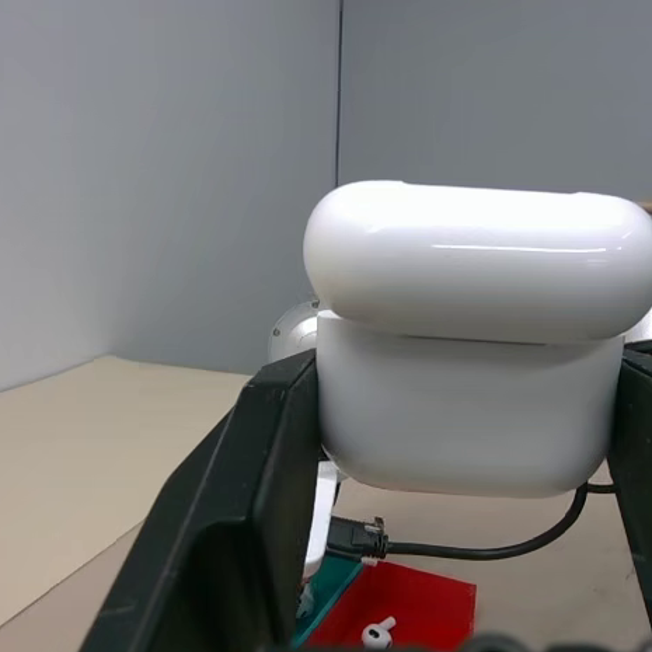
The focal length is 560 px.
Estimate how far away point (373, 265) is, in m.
0.073
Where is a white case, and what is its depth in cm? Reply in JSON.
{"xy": [471, 365], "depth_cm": 8.5}
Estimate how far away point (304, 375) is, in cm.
8.5
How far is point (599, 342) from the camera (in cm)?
8.3
